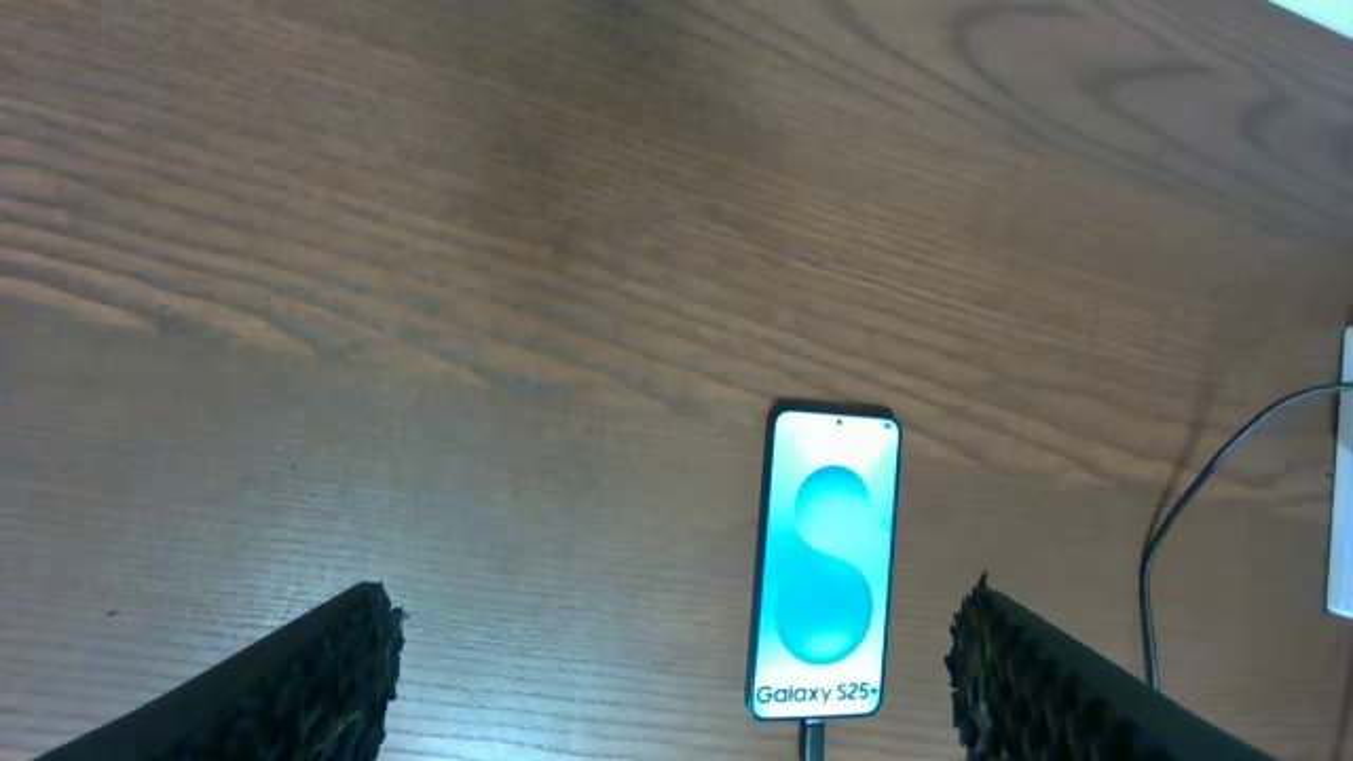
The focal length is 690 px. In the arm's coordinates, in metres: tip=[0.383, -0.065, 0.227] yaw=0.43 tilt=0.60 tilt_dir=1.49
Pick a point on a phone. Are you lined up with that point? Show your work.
Phone: pixel (833, 442)
Where the gripper would land if lowered vertically: (518, 481)
Offset right in the picture ≈ 0.158 m
Offset up in the picture ≈ 0.018 m
Picture right, in the arm's axes = (cos(yaw), sin(yaw)) = (cos(0.43), sin(0.43)) = (0.909, 0.417)
Picture up, in the arm's axes = (-sin(yaw), cos(yaw)) = (-0.417, 0.909)
Move = offset right × picture right + offset up × picture up = 0.158 × (0.909, 0.417) + 0.018 × (-0.417, 0.909) = (0.136, 0.082) m
New position = tip + move = (0.383, -0.065) + (0.136, 0.082) = (0.519, 0.017) m
Length of the move = √(0.136² + 0.082²) = 0.159 m
Lined up (within 0.02 m)? 0.159 ≥ 0.02, so no
